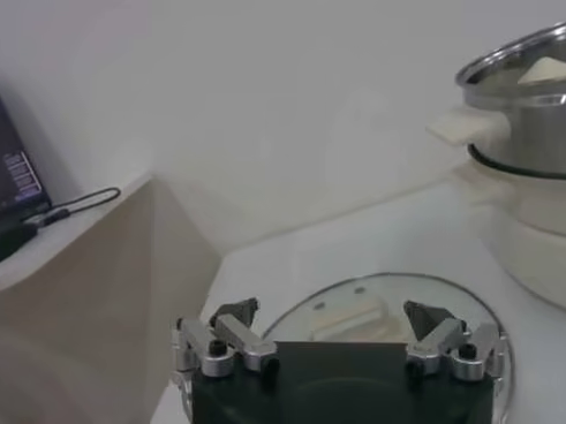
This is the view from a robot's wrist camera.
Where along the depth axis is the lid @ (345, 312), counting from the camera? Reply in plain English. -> The distance from the camera to the lid @ (345, 312) is 35.8cm.
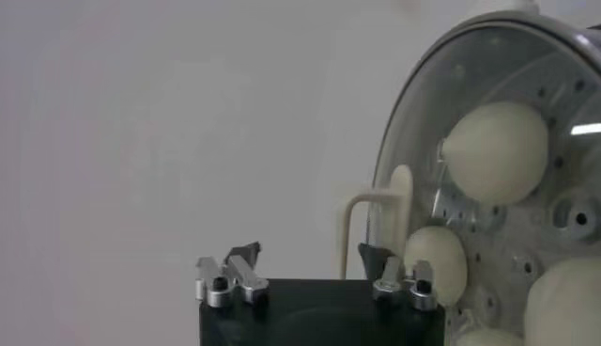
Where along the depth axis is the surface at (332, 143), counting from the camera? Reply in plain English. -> The distance from the camera to the surface at (332, 143) is 47.8cm.
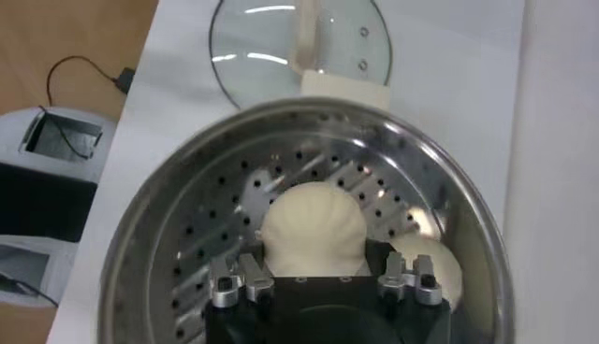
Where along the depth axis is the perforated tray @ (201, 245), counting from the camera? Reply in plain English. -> The distance from the camera to the perforated tray @ (201, 245) is 27.8cm.
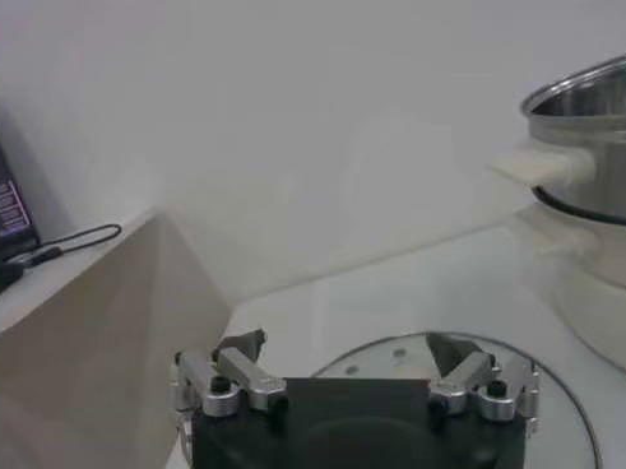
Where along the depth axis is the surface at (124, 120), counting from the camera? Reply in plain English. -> The distance from the camera to the surface at (124, 120) is 63.2cm.
